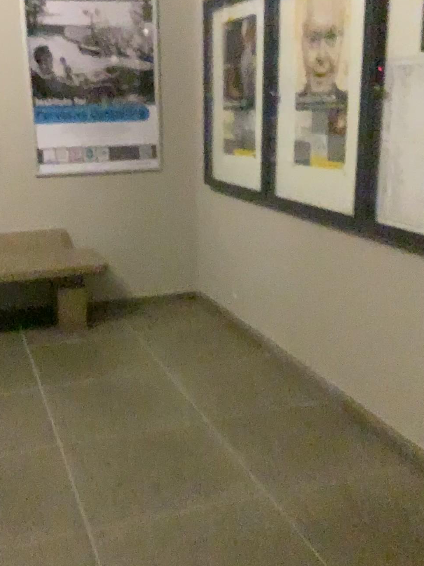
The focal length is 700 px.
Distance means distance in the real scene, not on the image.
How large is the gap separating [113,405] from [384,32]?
2.02m

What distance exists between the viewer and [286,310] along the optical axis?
388 cm

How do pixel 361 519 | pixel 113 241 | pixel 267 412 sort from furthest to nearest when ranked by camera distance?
1. pixel 113 241
2. pixel 267 412
3. pixel 361 519

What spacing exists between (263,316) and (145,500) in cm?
177

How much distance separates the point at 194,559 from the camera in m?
2.25

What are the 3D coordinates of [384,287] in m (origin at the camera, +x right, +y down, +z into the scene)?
(0.72, 0.02, 3.00)

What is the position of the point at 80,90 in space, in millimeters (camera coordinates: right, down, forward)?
(-864, -1257, 4636)

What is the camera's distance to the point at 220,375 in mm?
3726

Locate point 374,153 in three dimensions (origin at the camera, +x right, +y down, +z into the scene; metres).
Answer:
(0.67, -0.53, 2.96)

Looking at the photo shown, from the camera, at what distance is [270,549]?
2301mm

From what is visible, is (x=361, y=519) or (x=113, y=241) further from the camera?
(x=113, y=241)

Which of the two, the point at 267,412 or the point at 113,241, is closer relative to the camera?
the point at 267,412

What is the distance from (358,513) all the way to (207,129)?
9.60 feet

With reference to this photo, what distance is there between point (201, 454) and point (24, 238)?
239 centimetres

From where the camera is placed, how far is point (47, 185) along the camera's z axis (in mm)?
4696

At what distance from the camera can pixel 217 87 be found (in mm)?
4484

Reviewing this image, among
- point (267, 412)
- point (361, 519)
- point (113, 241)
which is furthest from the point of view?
point (113, 241)

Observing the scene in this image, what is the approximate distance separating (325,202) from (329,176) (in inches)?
5.0

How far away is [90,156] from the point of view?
477cm

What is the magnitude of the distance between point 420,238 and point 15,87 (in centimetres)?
292

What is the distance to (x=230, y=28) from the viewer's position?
4204 millimetres

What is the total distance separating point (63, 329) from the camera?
14.5 ft
